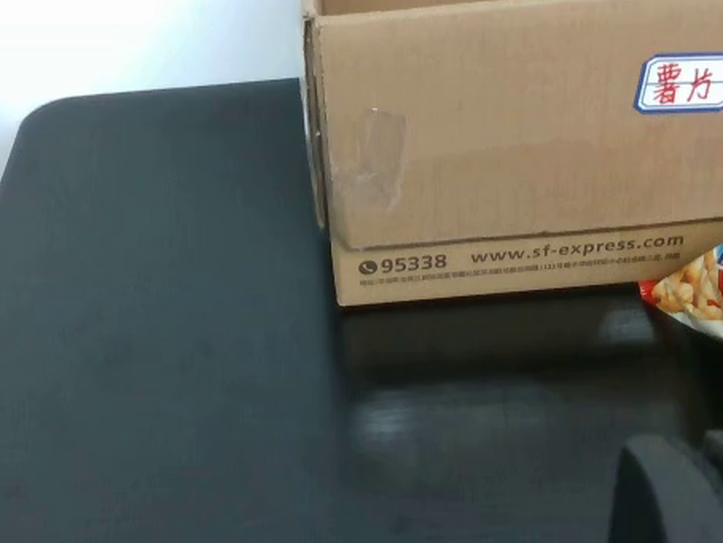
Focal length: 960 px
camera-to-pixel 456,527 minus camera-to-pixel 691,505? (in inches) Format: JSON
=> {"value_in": 10.4}
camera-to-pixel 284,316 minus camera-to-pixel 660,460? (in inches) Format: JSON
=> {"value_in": 13.4}
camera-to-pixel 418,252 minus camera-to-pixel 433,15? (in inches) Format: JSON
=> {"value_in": 3.1}
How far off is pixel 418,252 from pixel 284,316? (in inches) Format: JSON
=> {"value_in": 2.8}
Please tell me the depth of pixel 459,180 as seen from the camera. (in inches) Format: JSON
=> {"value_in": 15.5}
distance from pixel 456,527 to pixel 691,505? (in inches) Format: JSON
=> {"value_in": 10.8}
